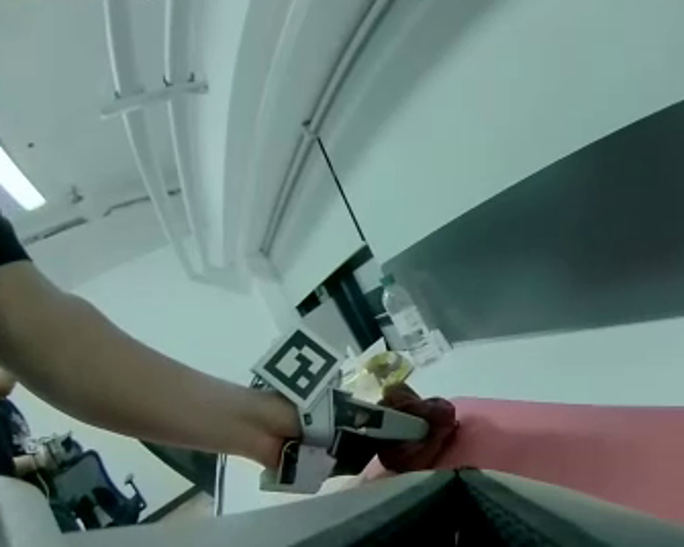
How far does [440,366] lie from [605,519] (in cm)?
58.4

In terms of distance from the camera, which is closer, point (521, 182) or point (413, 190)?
point (521, 182)

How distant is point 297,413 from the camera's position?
280mm

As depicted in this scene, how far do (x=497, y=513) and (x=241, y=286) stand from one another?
351.1cm

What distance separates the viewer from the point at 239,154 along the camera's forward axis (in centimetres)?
180.3

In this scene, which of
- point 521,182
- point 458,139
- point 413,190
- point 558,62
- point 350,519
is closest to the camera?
point 350,519

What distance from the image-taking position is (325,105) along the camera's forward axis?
1.278 m

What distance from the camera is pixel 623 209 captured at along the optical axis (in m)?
0.260

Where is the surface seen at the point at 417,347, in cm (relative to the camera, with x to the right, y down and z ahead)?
(16.0, 16.4, 65.3)

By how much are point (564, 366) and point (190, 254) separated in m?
3.197

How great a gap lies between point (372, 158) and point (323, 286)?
1173mm

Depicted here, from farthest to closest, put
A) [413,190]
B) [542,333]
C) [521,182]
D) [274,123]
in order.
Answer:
[274,123]
[413,190]
[542,333]
[521,182]

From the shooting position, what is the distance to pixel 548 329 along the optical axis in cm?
41.7

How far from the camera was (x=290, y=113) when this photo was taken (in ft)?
4.523

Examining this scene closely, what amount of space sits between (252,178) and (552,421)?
76.29 inches

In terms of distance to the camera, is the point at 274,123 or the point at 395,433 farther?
the point at 274,123

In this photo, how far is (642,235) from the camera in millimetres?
247

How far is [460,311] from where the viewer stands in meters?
0.588

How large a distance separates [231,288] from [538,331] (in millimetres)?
3320

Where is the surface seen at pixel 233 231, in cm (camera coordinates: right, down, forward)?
(-92.3, -35.6, 276.8)

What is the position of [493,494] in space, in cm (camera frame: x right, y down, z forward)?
(3.9, 6.5, 6.9)

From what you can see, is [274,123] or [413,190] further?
[274,123]

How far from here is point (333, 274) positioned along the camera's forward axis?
196.6 cm
